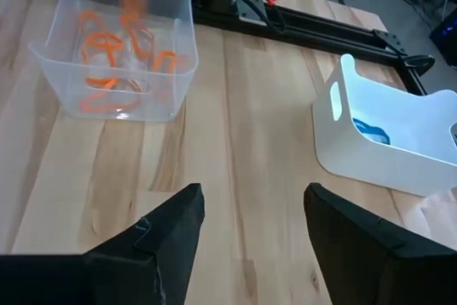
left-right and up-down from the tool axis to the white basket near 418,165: right: 195 millimeters and down: 67 millimeters
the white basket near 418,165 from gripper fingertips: 275 millimeters
